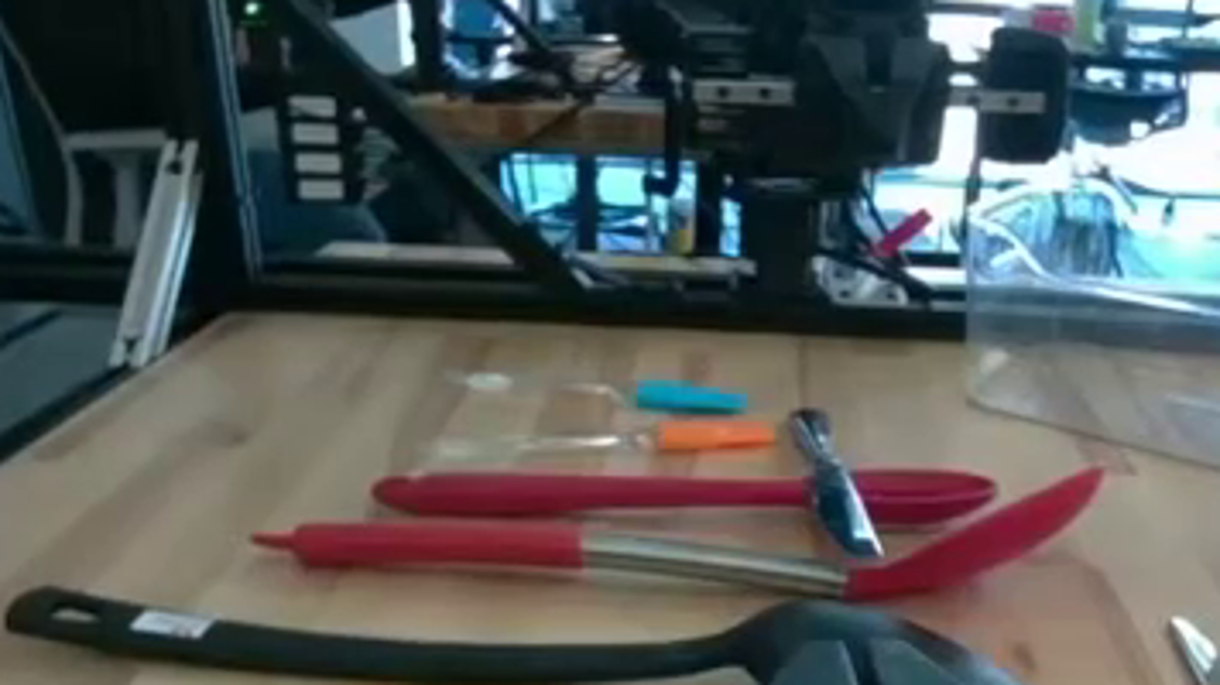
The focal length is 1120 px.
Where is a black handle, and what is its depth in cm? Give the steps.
Pixel: (131, 631)
Edge pixels: (8, 619), (706, 669)
Apparent size = √((706 - 8)² + (669 - 619)²) = 700 px
Real size ≈ 24.0 cm
Depth = focal length × real size / apparent size = 1120 × 24.0 / 700 = 38.4 cm
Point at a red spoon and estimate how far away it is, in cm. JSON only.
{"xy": [358, 546], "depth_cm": 43.2}
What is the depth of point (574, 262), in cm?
73.0
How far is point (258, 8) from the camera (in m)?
0.652
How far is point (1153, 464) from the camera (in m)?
0.570
